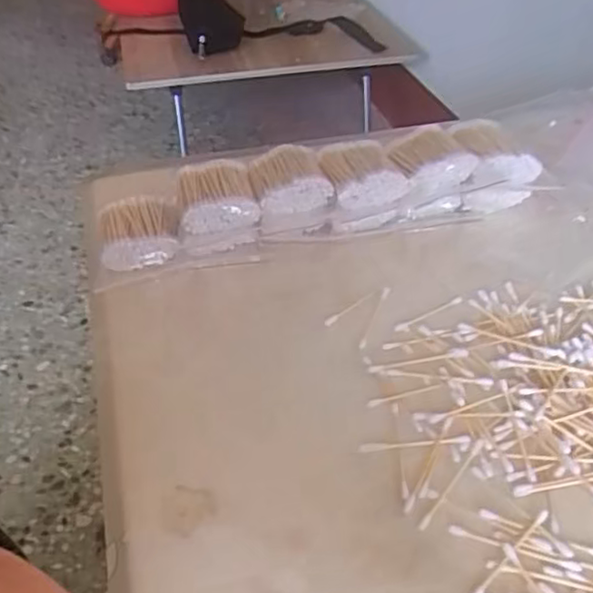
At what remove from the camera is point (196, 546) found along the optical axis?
1.189ft

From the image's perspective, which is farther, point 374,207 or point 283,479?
point 374,207

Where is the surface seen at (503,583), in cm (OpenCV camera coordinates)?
(10.5, 14.6, 34.2)

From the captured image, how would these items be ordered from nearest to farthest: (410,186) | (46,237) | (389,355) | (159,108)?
(389,355)
(410,186)
(46,237)
(159,108)

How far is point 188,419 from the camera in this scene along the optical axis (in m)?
0.427

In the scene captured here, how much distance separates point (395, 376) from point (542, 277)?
16.0 cm

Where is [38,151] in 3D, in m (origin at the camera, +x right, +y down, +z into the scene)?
(-0.618, -0.348, 1.551)

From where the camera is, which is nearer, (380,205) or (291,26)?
(380,205)

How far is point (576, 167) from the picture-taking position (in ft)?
2.038

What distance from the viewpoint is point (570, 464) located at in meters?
0.381

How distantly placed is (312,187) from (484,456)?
251mm

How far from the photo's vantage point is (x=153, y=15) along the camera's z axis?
4.989 ft

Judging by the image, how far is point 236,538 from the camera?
36.6 cm

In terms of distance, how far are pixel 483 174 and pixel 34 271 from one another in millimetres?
895

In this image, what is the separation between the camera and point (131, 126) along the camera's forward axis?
1.744 m

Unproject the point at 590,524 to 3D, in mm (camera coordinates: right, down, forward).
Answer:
(163, 126, 373)

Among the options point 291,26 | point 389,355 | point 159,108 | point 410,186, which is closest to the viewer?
point 389,355

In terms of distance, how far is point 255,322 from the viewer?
1.607ft

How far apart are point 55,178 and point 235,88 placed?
0.483 meters

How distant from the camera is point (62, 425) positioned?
0.920m

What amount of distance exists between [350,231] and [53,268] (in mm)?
806

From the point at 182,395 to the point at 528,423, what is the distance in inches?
8.72

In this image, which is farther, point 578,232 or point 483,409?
point 578,232
